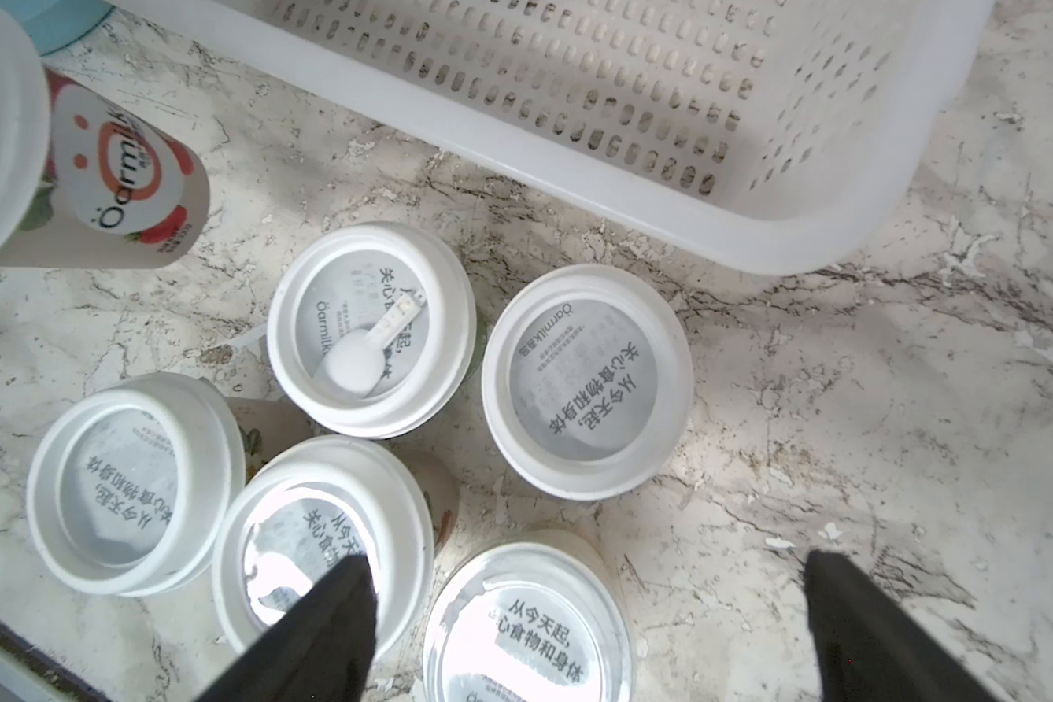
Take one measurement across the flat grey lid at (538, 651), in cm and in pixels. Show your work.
True span ≈ 6.9 cm
Edge pixels: (422, 651), (631, 651)
Apparent span = 631 - 422 = 209 px
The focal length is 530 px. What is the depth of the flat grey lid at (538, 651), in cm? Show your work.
Depth = focal length × true span / apparent span = 530 × 6.9 / 209 = 17.5 cm
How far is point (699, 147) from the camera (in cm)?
25.2
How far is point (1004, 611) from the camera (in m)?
0.214
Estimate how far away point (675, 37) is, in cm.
25.8
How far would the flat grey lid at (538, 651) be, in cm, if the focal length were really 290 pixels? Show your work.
Depth = focal length × true span / apparent span = 290 × 6.9 / 209 = 9.6 cm
